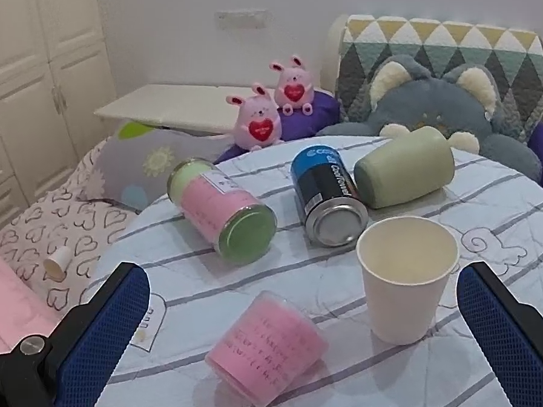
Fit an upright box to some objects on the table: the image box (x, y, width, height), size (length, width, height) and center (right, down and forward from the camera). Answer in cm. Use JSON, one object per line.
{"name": "white paper cup", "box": [357, 216, 102, 129], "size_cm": [7.1, 7.0, 8.2], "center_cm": [9.9, 6.6, 27.1]}

